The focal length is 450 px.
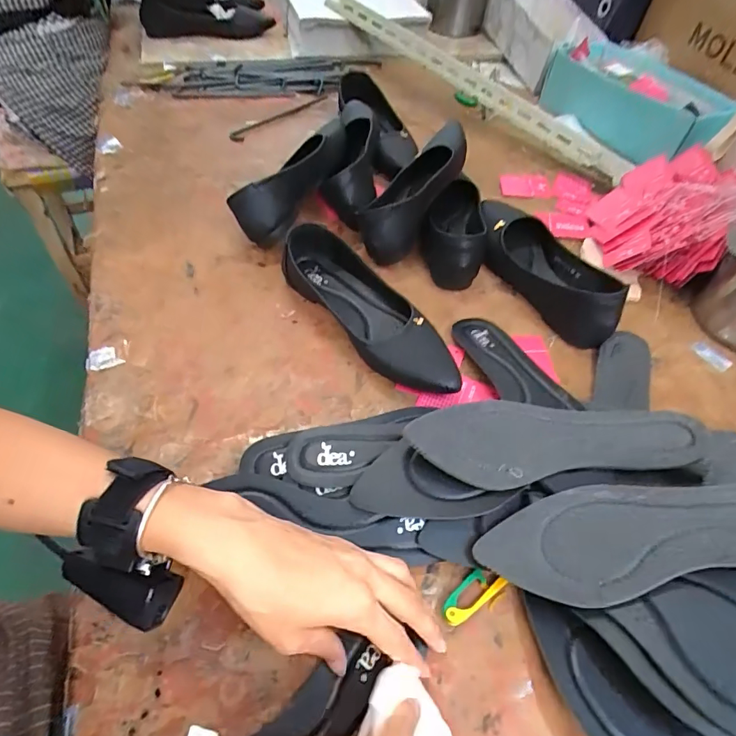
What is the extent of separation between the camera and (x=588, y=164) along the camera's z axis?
26.43 inches

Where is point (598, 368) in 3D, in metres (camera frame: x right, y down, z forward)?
(0.244, 0.001, 0.479)

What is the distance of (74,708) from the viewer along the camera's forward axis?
28.5 centimetres

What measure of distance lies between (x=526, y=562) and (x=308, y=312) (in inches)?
12.88

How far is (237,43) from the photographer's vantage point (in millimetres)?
857

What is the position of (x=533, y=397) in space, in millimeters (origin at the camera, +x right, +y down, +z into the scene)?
(151, 27, 414)

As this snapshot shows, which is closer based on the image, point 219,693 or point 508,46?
point 219,693

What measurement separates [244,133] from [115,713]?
2.578 feet

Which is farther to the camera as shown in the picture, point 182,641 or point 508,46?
point 508,46

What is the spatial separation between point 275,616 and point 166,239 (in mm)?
480

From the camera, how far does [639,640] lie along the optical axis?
0.940 feet

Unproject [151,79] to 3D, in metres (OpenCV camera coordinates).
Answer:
(-0.376, -0.501, 0.787)

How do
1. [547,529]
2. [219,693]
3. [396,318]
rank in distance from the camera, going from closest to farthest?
[219,693]
[547,529]
[396,318]

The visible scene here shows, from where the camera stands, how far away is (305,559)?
0.27m

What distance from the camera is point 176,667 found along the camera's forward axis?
0.30m

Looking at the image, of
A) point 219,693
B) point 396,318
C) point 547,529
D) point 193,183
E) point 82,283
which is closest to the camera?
point 219,693

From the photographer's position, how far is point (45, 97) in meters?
0.89

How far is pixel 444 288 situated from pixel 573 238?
0.676 feet

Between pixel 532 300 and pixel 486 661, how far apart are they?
14.37 inches

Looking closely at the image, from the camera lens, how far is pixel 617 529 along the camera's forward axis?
322 mm

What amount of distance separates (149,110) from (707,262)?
2.797 feet

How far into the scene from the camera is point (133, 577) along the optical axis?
278 mm

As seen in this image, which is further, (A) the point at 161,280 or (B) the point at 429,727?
(A) the point at 161,280
